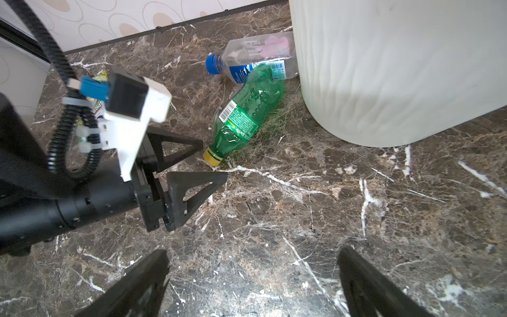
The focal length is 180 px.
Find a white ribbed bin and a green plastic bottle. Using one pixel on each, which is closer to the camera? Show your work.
White ribbed bin: pixel (404, 65), depth: about 10.2 cm
Green plastic bottle: pixel (240, 120), depth: about 25.5 cm
Comparison: 10.2 < 25.5
Closer: white ribbed bin
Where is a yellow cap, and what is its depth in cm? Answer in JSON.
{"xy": [214, 160], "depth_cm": 28.6}
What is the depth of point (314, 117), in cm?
27.6
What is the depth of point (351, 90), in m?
0.150
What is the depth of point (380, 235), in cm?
22.8
